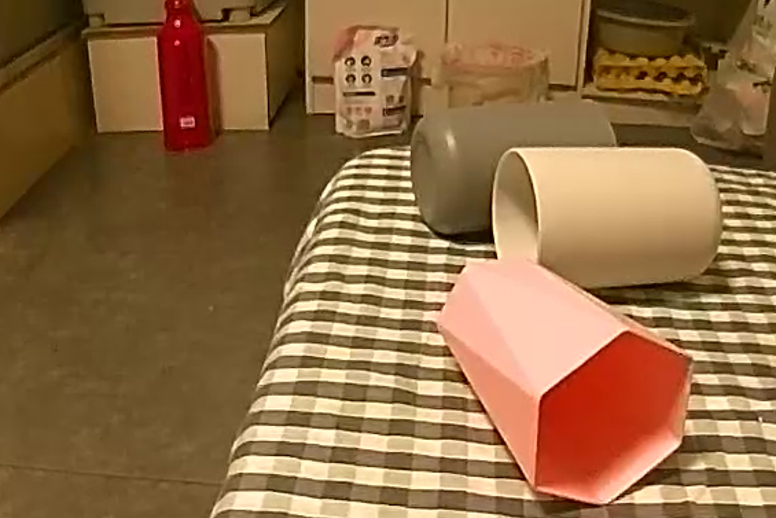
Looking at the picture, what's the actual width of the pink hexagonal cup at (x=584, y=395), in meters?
approximately 0.057 meters
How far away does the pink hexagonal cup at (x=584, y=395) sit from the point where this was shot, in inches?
approximately 10.3 inches
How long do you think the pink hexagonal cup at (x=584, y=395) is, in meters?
approximately 0.101 meters
